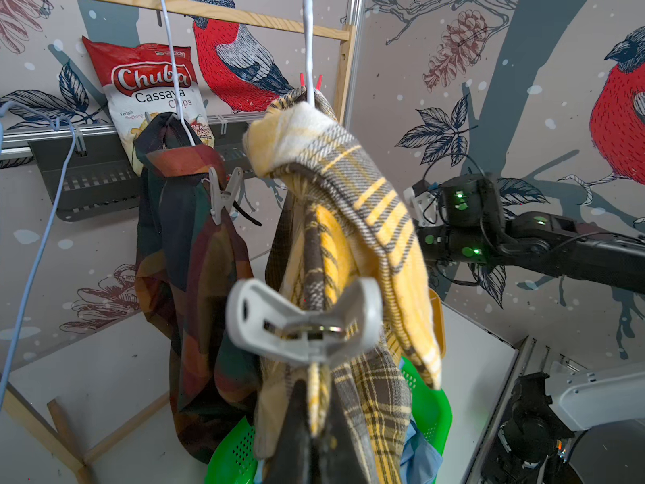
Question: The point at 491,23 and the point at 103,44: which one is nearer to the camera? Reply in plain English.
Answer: Between the point at 103,44 and the point at 491,23, the nearer to the camera turns out to be the point at 103,44.

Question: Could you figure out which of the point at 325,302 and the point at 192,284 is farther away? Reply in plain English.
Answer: Given the point at 325,302 and the point at 192,284, the farther one from the lens is the point at 192,284.

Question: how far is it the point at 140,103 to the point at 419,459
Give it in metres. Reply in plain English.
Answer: Going straight from the point at 140,103 to the point at 419,459 covers 0.720 m.

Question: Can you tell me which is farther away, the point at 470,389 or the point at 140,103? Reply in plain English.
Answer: Measured from the camera, the farther of the point at 470,389 and the point at 140,103 is the point at 470,389.

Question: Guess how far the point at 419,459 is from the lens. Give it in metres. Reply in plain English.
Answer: The point at 419,459 has a depth from the camera of 0.418 m.

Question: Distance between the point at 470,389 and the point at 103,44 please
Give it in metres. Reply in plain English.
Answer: The actual distance between the point at 470,389 and the point at 103,44 is close to 0.972 m.

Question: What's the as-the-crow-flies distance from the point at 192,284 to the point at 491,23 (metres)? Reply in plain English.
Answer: The point at 491,23 lies at a distance from the point at 192,284 of about 0.785 m.

